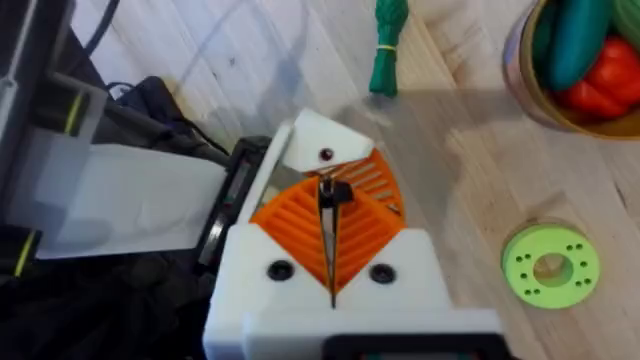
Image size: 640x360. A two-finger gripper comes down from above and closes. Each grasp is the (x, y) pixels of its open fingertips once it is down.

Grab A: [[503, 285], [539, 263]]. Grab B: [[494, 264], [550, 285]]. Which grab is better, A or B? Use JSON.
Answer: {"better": "A", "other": "finger_hits_object"}

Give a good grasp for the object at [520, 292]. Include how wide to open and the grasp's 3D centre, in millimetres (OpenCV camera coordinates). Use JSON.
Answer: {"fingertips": [[499, 292], [545, 257]], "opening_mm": 61, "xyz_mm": [213, 108, 394]}

